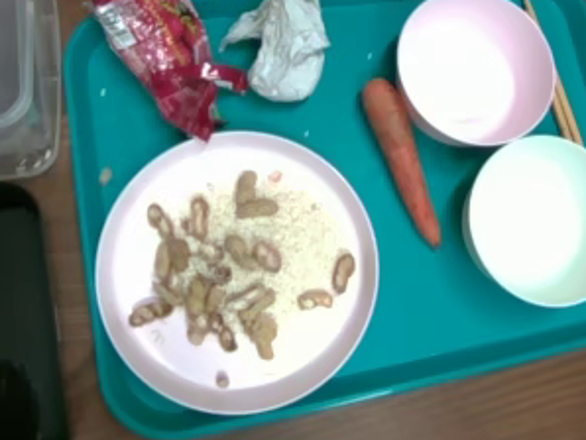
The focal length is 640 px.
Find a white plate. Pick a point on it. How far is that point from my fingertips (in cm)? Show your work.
Where the fingertips would meet: pixel (337, 394), depth ≈ 9.5 cm
White plate: pixel (175, 366), depth ≈ 42.0 cm
Ahead = object depth − fingertip depth = 42.0 − 9.5 = 32.5 cm
Right of the fingertips ≈ -10.9 cm
Down from the fingertips ≈ 9.7 cm
Straight-line distance = √(ahead² + right² + down²) = √(32.5² + (-10.9)² + 9.7²) = 35.6 cm
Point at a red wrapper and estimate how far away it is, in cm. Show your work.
Pixel: (140, 8)
Opposite edges: (139, 75), (203, 29)
Span in the image = √((203 − 139)² + (75 − 29)²) = 79 px
True span ≈ 5.5 cm
Distance = focal length × true span / span in the image = 640 × 5.5 / 79 = 44.6 cm
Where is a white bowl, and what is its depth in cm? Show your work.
Pixel: (543, 213)
Opposite edges: (512, 293), (584, 149)
Span in the image = √((584 − 512)² + (293 − 149)²) = 161 px
True span ≈ 11.5 cm
Distance = focal length × true span / span in the image = 640 × 11.5 / 161 = 45.7 cm
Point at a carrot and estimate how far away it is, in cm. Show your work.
Pixel: (382, 99)
Opposite edges: (375, 79), (431, 246)
Span in the image = √((431 − 375)² + (246 − 79)²) = 176 px
True span ≈ 12.8 cm
Distance = focal length × true span / span in the image = 640 × 12.8 / 176 = 46.5 cm
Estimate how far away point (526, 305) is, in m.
0.475
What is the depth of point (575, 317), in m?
0.480
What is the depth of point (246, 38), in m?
0.461
